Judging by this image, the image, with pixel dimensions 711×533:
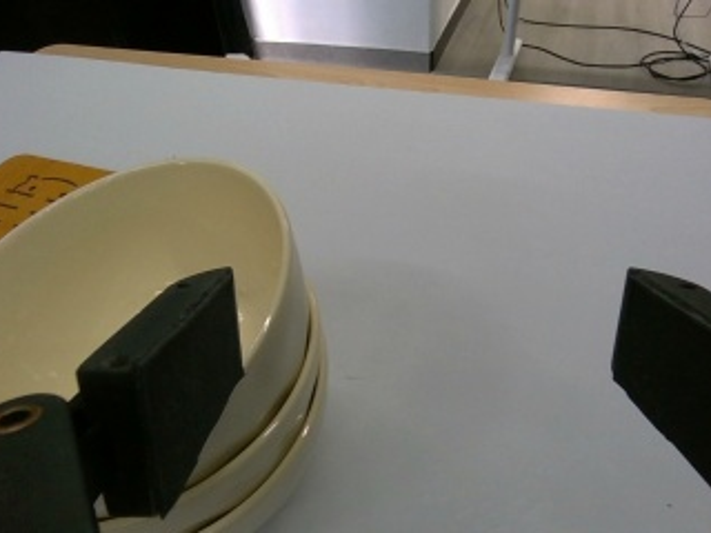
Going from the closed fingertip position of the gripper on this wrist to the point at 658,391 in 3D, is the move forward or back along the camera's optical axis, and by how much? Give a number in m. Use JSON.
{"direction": "back", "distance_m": 0.031}

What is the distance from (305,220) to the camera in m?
0.335

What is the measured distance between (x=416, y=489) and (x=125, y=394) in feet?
0.573

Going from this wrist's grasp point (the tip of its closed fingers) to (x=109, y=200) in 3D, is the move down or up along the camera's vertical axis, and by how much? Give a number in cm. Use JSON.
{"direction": "up", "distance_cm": 3.2}

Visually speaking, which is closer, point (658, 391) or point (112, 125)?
point (658, 391)

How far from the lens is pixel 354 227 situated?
1.069ft

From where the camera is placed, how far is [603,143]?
36.2cm

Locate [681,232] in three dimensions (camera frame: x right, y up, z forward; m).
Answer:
(0.206, 0.022, 0.293)

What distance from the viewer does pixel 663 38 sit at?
1.892 metres

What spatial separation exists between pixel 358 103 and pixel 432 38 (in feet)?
5.184

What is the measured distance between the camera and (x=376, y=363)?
254 millimetres

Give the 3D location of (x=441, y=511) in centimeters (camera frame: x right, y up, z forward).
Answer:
(3.6, -10.4, 20.2)

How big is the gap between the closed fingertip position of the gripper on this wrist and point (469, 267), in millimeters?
187

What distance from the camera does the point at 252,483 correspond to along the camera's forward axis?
5.84 inches

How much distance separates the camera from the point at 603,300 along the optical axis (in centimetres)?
26.4

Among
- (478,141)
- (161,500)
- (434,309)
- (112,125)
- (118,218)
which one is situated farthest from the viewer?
(112,125)

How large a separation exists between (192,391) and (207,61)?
1.882 ft

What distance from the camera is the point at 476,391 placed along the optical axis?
237mm

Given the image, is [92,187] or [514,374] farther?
[514,374]

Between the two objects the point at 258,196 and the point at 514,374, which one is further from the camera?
the point at 514,374

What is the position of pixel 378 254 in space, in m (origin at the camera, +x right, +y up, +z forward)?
(0.015, 0.008, 0.306)

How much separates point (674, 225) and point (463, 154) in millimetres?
153

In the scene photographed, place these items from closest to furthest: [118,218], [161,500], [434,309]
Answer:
[161,500], [118,218], [434,309]

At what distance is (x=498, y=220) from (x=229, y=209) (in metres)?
0.191

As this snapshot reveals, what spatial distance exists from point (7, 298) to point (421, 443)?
17.7cm

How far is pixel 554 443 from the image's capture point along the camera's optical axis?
8.46 inches

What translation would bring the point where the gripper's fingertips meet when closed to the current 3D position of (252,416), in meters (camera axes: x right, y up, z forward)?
(-0.043, -0.034, 0.019)
